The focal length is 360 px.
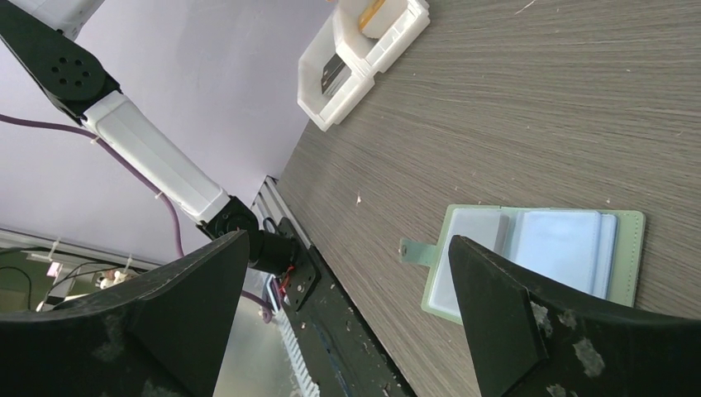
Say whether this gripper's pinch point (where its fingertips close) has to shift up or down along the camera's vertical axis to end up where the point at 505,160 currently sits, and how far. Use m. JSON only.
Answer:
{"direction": "up", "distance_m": 0.053}

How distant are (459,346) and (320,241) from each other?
11.30 inches

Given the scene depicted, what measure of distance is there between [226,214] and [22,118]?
440mm

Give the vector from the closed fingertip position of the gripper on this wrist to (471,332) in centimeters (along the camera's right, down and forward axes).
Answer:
(4.4, 2.9, -2.8)

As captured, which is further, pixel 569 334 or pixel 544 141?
pixel 544 141

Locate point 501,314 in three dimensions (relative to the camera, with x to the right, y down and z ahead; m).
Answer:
(0.041, 0.032, 0.098)

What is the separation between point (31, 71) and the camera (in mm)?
371

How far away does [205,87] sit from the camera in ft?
2.309

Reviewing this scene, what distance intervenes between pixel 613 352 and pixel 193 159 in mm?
803

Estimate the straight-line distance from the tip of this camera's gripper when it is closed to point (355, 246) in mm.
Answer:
317

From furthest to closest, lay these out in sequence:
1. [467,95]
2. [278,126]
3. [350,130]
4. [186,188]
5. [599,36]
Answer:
[278,126] → [350,130] → [186,188] → [467,95] → [599,36]

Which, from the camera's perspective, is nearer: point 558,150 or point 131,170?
point 558,150

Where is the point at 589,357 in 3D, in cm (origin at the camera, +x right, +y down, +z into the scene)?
(4.1, 2.7, 6.1)

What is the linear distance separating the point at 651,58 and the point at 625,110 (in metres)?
0.040

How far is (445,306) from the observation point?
302mm

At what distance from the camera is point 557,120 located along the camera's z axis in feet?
0.961

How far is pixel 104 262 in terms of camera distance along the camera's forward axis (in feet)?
2.479

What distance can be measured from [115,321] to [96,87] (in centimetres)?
44.2

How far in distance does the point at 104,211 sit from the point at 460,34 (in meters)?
0.730

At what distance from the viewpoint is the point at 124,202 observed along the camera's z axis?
726 mm

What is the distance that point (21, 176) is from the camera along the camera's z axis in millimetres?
639

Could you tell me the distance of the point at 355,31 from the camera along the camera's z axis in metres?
0.582

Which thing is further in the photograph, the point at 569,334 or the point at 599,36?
the point at 599,36

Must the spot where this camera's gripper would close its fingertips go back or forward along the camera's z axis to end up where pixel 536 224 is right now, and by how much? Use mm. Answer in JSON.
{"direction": "forward", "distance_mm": 115}

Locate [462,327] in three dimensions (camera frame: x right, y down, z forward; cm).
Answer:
(9.2, 10.7, 29.8)

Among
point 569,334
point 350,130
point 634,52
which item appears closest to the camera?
point 569,334

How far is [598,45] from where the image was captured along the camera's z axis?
286 millimetres
